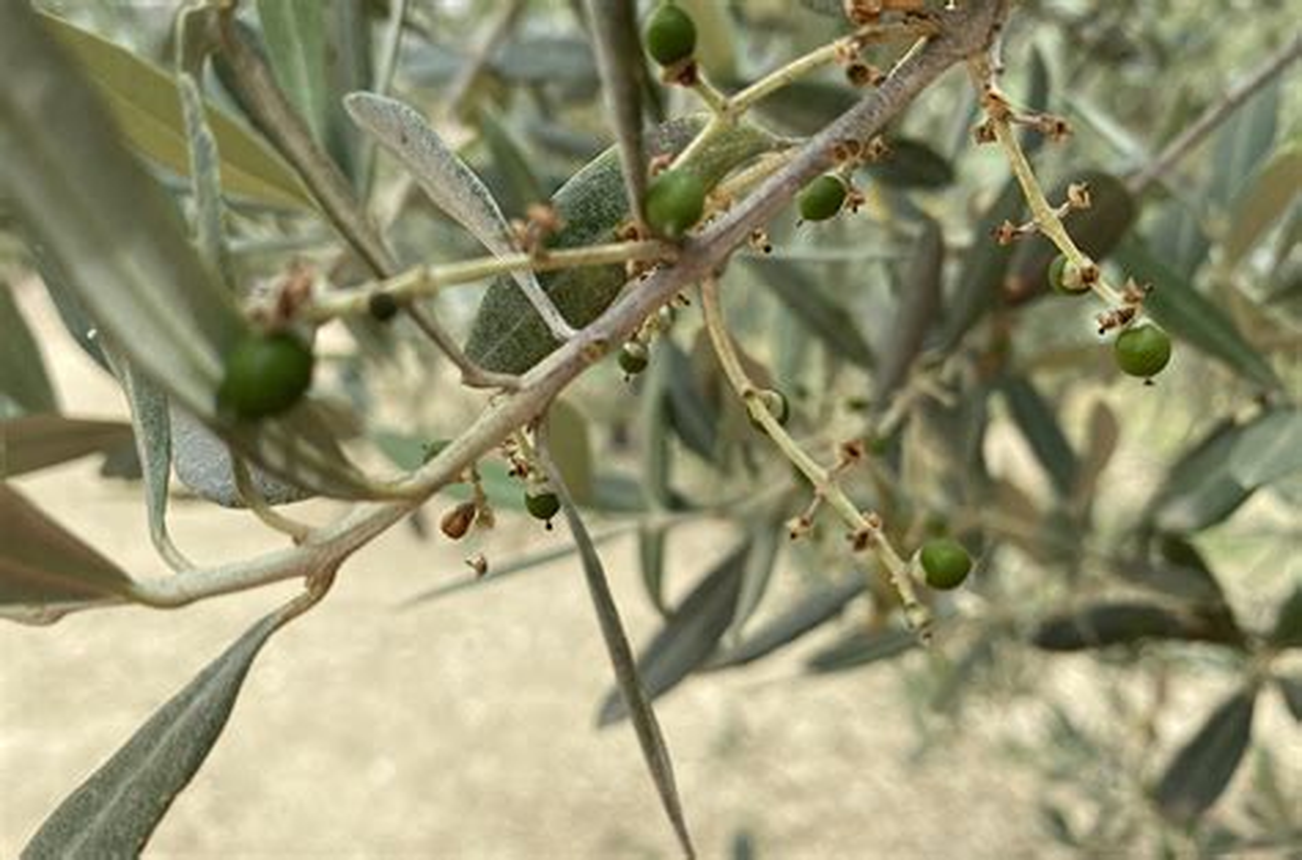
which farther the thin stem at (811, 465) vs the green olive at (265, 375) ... the thin stem
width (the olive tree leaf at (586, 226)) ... 0.4 inches
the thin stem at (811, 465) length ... 1.6 inches
